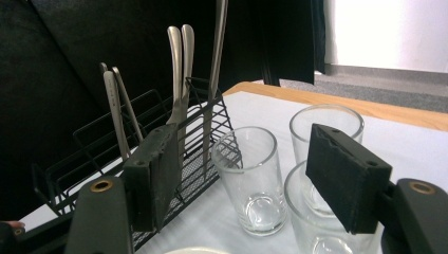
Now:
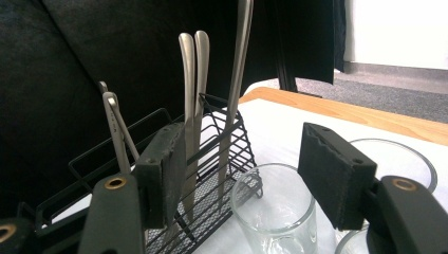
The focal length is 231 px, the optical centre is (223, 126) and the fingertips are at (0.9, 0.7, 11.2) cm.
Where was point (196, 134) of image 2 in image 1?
[183, 113]
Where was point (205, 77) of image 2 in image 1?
[191, 64]
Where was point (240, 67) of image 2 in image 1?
[218, 51]
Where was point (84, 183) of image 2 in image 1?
[86, 152]
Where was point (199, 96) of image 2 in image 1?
[185, 81]
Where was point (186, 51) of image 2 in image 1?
[174, 41]
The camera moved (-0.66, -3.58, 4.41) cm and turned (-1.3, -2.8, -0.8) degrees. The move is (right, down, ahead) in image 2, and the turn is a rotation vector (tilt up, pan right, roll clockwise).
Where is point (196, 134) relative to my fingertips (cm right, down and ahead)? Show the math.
In image 1: (183, 113)
Lens distortion: small
Corrected for the turn = (183, 113) rotated by (1.3, 2.8, 0.8) degrees = (195, 107)
Parallax in y = 107 - 134 = -27 px
Pixels from centre = 107 - 126 = -19 px
Depth = (focal length * move down - pixels from centre * move ahead) / parallax = (231 * (-3.58) - (-19) * 4.41) / (-27) = (-826.98 - (-83.79)) / (-27) = -743.19 / (-27) = 27.5 cm
Right of the camera = (x - centre x) * depth / focal length = (196 - 223) * 27.5 / 231 = -3.2 cm
Down from the camera = (y - centre y) * depth / focal length = (134 - 126) * 27.5 / 231 = 1.0 cm
Offset = (right, down, depth) - fingertips = (-3.2, 1.0, 27.5) - (0.9, 0.7, 11.2) = (-4.1, 0.3, 16.3) cm
Between the fingers? no
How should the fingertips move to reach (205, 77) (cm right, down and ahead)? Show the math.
In image 1: (191, 64)
Lens distortion: small
Corrected for the turn = (191, 64) rotated by (1.3, 2.8, 0.8) degrees = (203, 58)
Parallax in y = 58 - 77 = -19 px
Pixels from centre = 58 - 126 = -68 px
Depth = (focal length * move down - pixels from centre * move ahead) / parallax = (231 * (-3.58) - (-68) * 4.41) / (-19) = (-826.98 - (-299.88)) / (-19) = -527.1 / (-19) = 27.7 cm
Right of the camera = (x - centre x) * depth / focal length = (205 - 223) * 27.7 / 231 = -2.2 cm
Down from the camera = (y - centre y) * depth / focal length = (77 - 126) * 27.7 / 231 = -5.9 cm
Offset = (right, down, depth) - fingertips = (-2.2, -5.9, 27.7) - (0.9, 0.7, 11.2) = (-3.1, -6.6, 16.5) cm
Between the fingers? no
